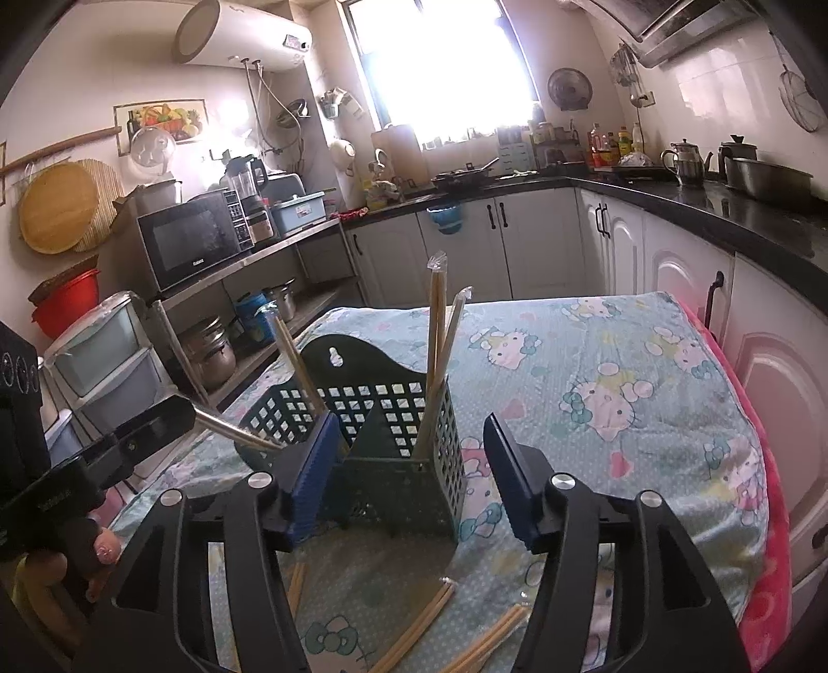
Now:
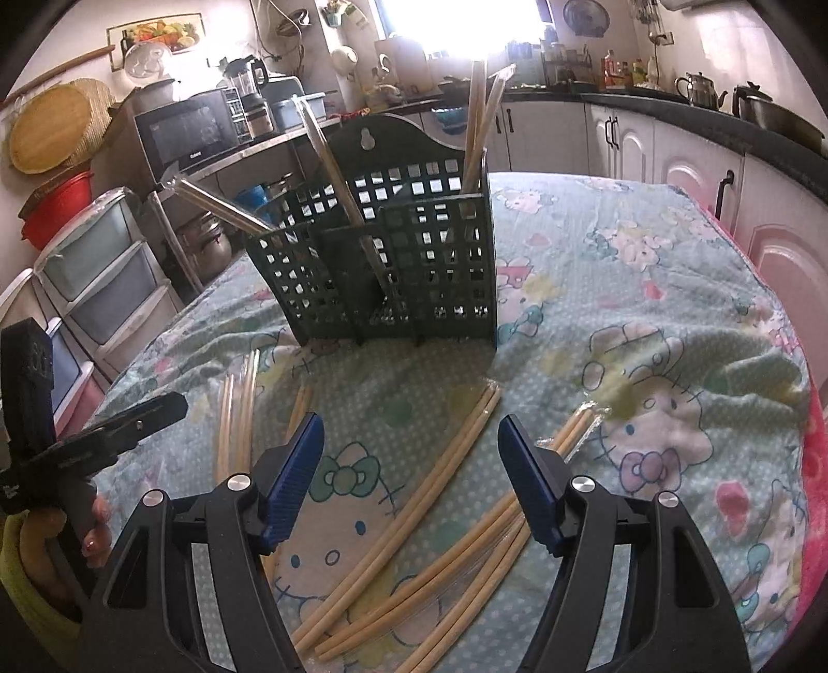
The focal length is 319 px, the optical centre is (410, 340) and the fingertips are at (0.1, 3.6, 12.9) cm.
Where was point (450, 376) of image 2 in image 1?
[414, 571]
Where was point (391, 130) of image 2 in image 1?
[357, 351]
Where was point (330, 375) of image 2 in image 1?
[320, 556]
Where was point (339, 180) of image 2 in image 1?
[313, 394]
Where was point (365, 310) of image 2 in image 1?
[344, 509]
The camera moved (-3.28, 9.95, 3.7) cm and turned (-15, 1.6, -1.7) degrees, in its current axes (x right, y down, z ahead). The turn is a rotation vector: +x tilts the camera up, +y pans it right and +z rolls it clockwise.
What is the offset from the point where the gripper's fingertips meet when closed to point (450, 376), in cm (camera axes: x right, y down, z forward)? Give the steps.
In image 1: (414, 571)
Lens distortion: too large to triangulate
Depth ≈ 20.7 cm
Right of the camera = (x - centre x) · depth / focal length = (450 - 410) · 20.7 / 319 = 2.6 cm
Down from the camera = (y - centre y) · depth / focal length = (376 - 340) · 20.7 / 319 = 2.3 cm
From the fingertips = (right, down, depth) - fingertips = (2.6, 2.3, 20.7) - (0.1, 3.6, 12.9) = (2.5, -1.3, 7.8) cm
Between the fingers? no
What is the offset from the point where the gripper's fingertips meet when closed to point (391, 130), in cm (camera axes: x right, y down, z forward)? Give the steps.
In image 1: (357, 351)
Lens distortion: too large to triangulate
Depth ≈ 19.7 cm
Right of the camera ≈ -1.4 cm
Down from the camera ≈ -15.4 cm
From the fingertips = (right, down, depth) - fingertips = (-1.4, -15.4, 19.7) - (0.1, 3.6, 12.9) = (-1.5, -19.0, 6.8) cm
Between the fingers? no
